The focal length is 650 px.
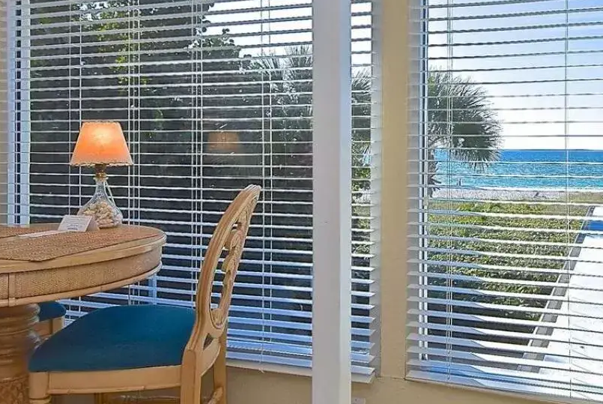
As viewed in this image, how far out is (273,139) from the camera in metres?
2.79

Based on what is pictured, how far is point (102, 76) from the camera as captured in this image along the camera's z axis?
3231 millimetres

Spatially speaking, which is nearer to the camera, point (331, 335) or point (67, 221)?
point (331, 335)

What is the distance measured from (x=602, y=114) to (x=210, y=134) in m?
1.65

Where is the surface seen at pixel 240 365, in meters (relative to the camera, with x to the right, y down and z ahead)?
(-0.24, 0.68, 2.87)

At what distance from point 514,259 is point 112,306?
168cm

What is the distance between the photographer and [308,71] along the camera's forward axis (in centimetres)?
271

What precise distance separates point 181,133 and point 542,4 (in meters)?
1.66

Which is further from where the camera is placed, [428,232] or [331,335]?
[428,232]

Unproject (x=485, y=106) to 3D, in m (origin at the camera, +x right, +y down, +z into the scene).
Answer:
(0.69, -0.36, 2.36)

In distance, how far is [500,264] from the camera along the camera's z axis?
238cm

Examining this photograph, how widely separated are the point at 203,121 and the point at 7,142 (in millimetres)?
1208

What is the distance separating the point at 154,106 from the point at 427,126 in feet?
4.30

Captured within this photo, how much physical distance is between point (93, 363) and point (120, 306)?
525 millimetres

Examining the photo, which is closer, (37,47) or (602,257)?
(602,257)

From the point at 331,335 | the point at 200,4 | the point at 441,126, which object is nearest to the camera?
the point at 331,335

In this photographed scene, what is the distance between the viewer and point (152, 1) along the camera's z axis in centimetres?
307

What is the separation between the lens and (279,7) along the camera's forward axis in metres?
2.71

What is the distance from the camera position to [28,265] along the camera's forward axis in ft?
6.71

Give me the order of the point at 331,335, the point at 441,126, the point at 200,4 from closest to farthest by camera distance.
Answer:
the point at 331,335 < the point at 441,126 < the point at 200,4

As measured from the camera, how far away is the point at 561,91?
2212mm

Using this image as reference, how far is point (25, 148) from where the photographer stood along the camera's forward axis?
3.56 meters

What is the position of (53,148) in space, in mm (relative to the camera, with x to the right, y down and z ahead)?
(-1206, -277, 3461)
